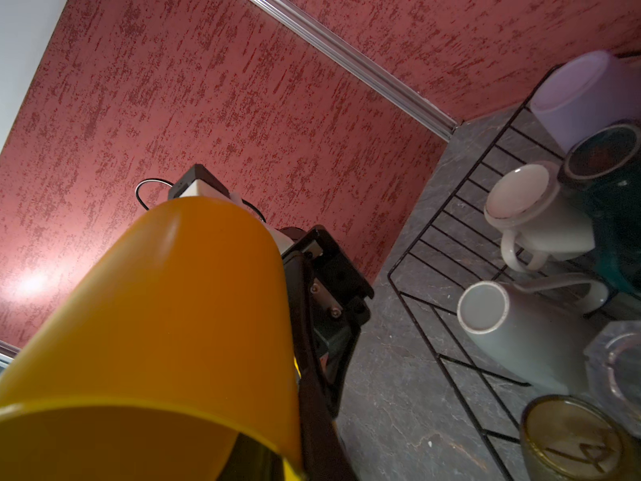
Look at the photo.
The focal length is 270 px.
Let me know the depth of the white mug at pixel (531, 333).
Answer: Estimated at 23.7 centimeters.
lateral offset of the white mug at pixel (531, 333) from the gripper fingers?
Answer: Looks like 22.2 centimeters right.
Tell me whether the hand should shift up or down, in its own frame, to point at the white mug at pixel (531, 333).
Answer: Shift down.
